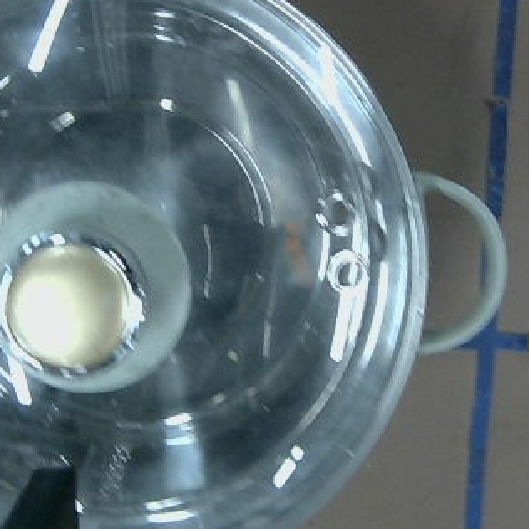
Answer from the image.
If the image were flipped top to bottom before planning, on which side, right or left, would the beige knob located at x=71, y=297 appear?
left
In a per-half count of items, which half's total, right or left, does the lid located at x=101, y=223 not add to?
right
